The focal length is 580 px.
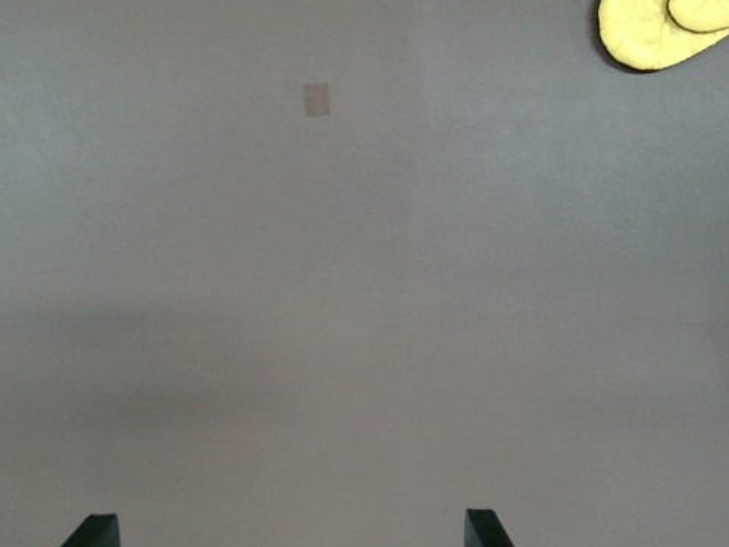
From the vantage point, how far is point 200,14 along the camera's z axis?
54.5 cm

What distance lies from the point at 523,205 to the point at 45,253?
47.3 cm

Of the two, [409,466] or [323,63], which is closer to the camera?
[323,63]

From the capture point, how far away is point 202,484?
1.944ft

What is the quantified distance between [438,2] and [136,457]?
540 millimetres

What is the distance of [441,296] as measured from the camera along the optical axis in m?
0.583

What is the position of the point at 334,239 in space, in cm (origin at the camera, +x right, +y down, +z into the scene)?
(-3.0, -3.3, 57.2)

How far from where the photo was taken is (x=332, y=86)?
55.7 centimetres

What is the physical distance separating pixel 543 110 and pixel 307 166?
0.230 m

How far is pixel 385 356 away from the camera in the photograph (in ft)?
1.923

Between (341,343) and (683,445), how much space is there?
1.217 feet

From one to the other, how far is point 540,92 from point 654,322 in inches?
10.02

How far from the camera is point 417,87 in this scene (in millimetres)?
561

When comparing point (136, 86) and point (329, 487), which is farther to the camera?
point (329, 487)

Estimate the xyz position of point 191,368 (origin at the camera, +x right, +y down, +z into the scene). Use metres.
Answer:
(-0.176, 0.097, 0.579)

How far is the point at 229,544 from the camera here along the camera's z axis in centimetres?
60.1

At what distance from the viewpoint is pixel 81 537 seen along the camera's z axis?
129 mm

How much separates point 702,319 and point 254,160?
47.2 cm

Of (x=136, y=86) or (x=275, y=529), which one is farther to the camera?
(x=275, y=529)

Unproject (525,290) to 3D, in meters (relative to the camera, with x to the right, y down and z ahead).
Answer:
(0.159, 0.018, 0.586)

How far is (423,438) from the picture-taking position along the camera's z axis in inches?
23.52
